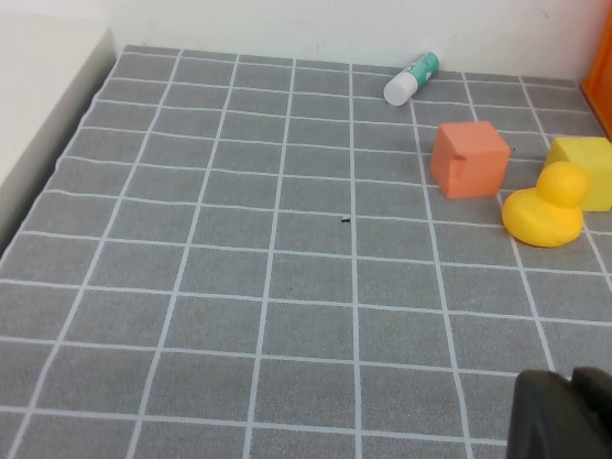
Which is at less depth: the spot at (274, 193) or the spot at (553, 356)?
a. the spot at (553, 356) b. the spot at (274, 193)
a
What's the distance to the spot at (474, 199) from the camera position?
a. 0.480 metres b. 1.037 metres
a
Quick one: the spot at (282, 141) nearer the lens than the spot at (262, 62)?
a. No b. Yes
b
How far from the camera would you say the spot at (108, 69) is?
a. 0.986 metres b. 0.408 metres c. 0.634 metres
c
